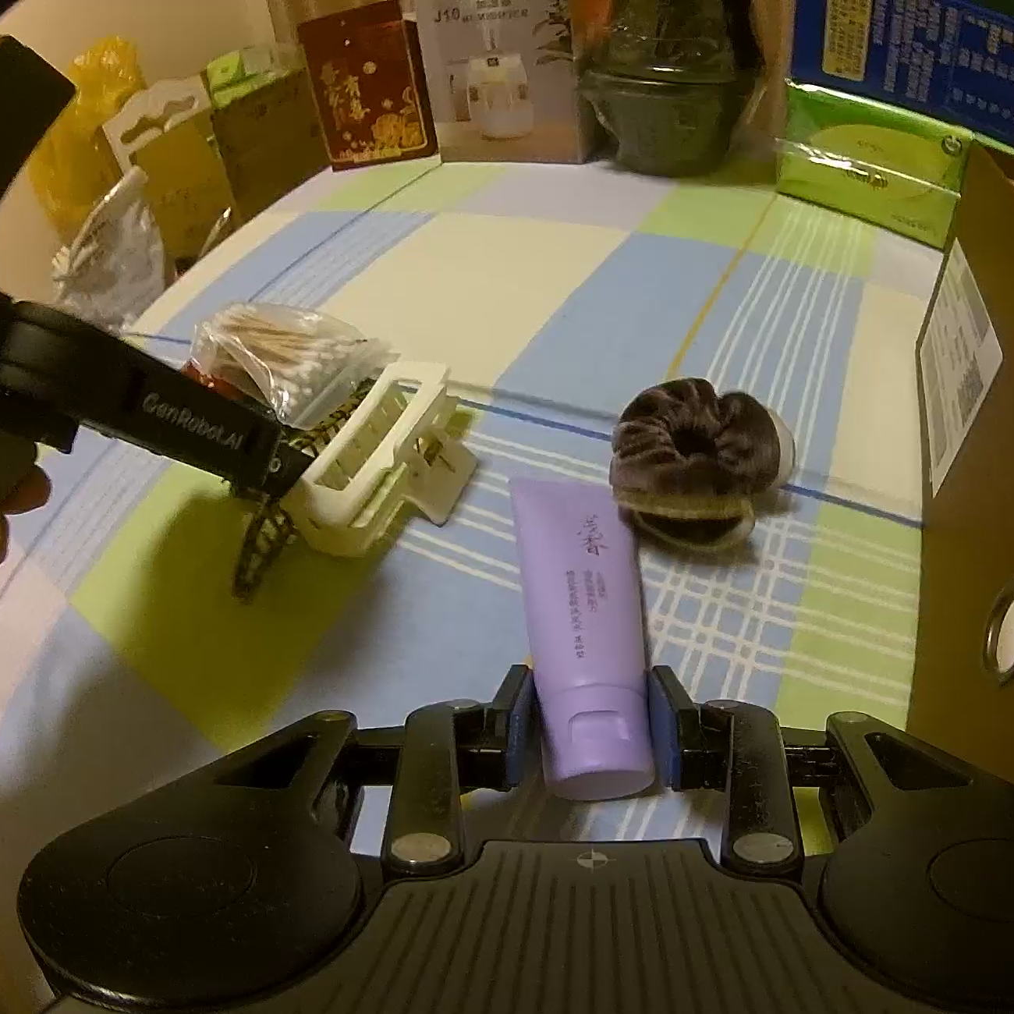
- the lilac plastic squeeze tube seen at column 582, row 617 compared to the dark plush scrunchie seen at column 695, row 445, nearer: lilac plastic squeeze tube
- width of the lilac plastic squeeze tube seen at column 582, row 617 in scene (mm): 28
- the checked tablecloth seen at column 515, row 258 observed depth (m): 0.312
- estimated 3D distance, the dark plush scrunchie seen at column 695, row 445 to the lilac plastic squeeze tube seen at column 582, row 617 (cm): 7.5
